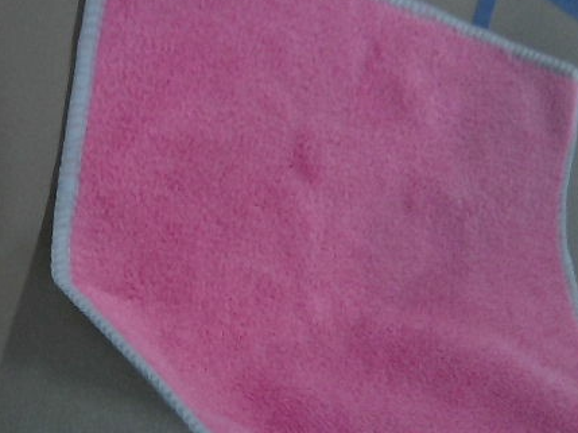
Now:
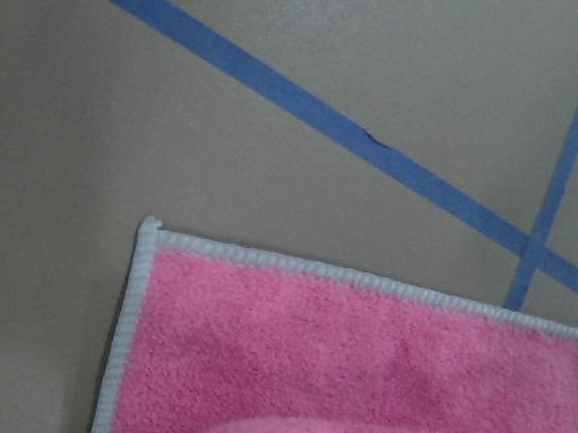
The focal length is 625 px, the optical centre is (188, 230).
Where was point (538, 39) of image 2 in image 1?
out of view
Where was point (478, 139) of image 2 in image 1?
out of view
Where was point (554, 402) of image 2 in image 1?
[520, 123]
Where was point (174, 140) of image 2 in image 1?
out of view
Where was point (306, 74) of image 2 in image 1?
out of view
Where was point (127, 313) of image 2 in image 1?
out of view
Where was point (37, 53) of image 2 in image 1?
out of view
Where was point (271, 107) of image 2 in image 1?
out of view
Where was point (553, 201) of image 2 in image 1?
out of view
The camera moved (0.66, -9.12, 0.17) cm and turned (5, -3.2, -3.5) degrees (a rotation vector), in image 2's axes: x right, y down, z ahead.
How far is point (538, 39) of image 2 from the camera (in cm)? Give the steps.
In image 1: out of view, so can't triangulate
Estimated depth ≈ 26.4 cm
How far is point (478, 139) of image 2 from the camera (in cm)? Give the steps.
In image 1: out of view, so can't triangulate
Estimated depth ≈ 25.5 cm
